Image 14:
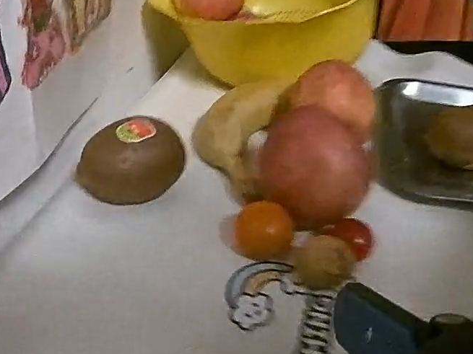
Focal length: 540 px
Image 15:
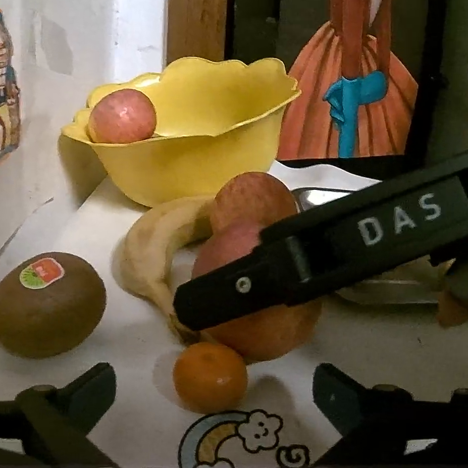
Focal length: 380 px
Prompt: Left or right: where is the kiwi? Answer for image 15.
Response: left

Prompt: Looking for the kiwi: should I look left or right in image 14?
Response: left

